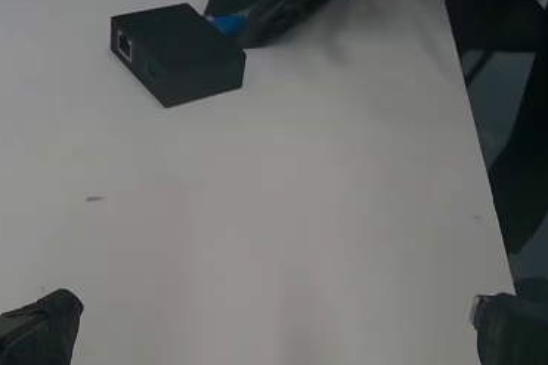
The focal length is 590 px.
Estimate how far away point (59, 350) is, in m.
0.093
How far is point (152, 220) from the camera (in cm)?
21.6
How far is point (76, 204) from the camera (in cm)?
21.4
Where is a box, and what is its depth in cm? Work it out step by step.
Location: (177, 53)
Endpoints: (126, 64), (236, 42)
Size in the image = √((236 − 126)² + (64 − 42)²) = 112 px
True size ≈ 5.3 cm
Depth = focal length × true size / size in the image = 590 × 5.3 / 112 = 27.9 cm
